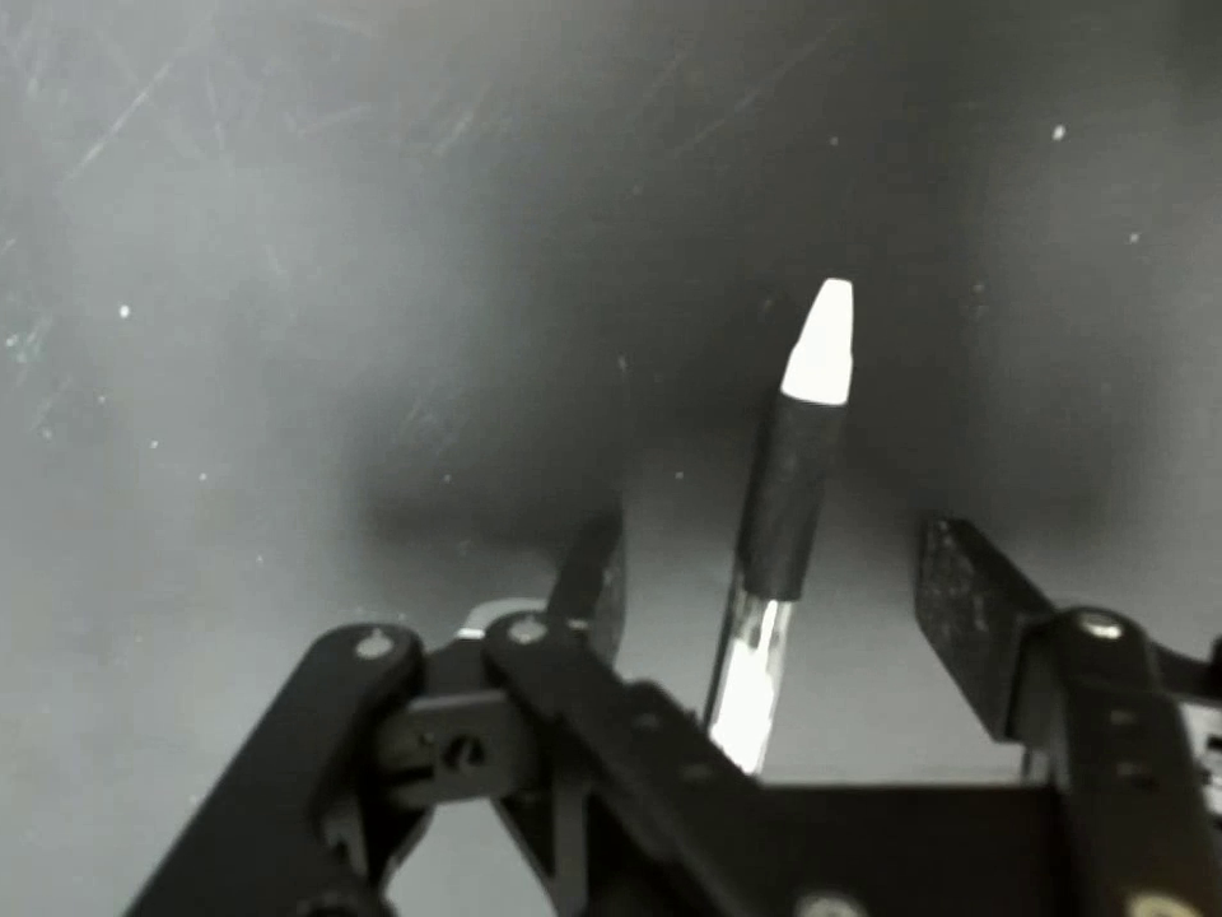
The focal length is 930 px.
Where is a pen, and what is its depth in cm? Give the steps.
Pixel: (791, 502)
Opposite edges: (742, 514), (815, 531)
Span in the image = √((815 − 742)² + (531 − 514)²) = 75 px
Physical span ≈ 1.3 cm
Depth = focal length × physical span / span in the image = 930 × 1.3 / 75 = 16.1 cm
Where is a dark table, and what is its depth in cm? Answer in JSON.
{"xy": [80, 715], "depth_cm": 16.8}
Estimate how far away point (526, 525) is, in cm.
16.3
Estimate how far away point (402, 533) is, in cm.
16.2
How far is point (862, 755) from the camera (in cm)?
18.1
